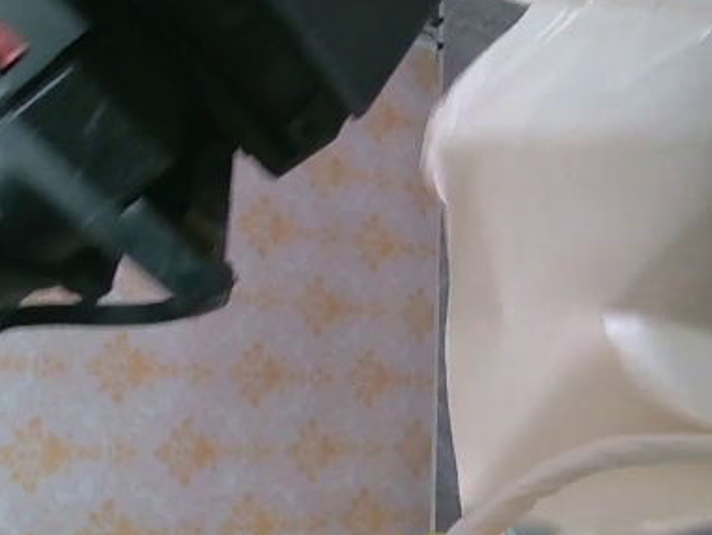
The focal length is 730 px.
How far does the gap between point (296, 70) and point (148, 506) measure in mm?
586

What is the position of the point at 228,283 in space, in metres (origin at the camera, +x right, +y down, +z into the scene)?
(-0.021, 0.003, 0.122)

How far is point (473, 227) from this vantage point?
0.210 meters

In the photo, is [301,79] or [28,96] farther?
[301,79]

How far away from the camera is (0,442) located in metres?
0.591

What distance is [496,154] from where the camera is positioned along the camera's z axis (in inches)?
8.15

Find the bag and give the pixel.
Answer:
[653,135]

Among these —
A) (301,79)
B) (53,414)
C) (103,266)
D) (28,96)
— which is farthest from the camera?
(53,414)

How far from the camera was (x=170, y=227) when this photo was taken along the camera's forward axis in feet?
0.379

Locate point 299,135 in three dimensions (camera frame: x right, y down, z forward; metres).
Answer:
(-0.010, -0.024, 0.139)

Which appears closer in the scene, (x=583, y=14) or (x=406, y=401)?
(x=583, y=14)

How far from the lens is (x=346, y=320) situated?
2.487 ft

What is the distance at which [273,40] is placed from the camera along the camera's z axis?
12.8 cm

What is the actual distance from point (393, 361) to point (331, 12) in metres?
0.674

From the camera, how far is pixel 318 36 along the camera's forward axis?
0.122m

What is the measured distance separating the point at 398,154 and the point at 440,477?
350 millimetres

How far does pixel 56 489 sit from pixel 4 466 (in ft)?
0.143

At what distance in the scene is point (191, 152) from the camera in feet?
0.411
